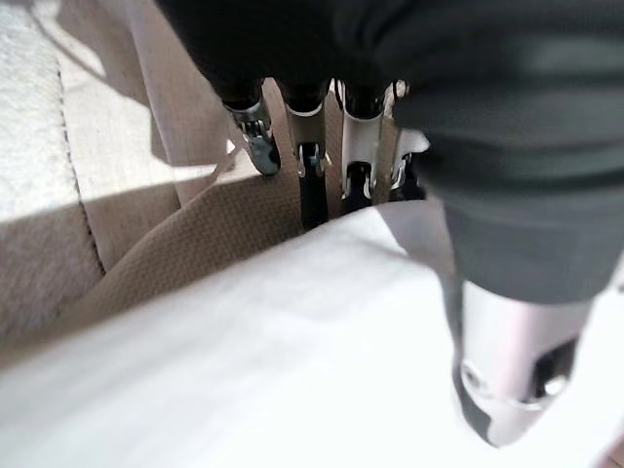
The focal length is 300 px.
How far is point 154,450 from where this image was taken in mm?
93

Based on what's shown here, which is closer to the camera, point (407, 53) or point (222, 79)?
point (407, 53)

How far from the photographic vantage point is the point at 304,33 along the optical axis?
7.5 cm

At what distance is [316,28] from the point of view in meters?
0.073

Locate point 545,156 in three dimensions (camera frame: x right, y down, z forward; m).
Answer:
(0.041, -0.017, 0.055)

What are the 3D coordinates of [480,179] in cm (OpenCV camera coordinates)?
(3.3, -1.5, 6.3)

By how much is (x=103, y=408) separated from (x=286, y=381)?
1.87 inches

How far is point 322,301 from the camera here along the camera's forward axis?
0.301 feet

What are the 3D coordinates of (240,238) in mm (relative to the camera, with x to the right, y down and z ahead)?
(-36, -6, 140)

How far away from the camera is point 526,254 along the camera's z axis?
0.066 metres

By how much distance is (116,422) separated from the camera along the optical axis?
87mm

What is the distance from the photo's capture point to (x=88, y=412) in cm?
7.8

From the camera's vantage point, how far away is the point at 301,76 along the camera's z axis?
0.093 metres

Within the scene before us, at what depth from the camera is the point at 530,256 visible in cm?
6.5

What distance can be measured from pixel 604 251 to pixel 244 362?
0.091 m

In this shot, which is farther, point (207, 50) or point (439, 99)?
point (207, 50)

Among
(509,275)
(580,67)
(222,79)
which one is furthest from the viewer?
(222,79)

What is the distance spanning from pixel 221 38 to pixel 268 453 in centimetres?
12.3

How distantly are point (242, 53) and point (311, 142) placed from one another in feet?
0.215

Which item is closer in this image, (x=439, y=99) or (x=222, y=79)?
(x=439, y=99)

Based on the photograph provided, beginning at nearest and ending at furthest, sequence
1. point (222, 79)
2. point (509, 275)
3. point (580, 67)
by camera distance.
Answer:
point (580, 67) < point (509, 275) < point (222, 79)

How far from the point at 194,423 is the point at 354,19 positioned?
114 mm
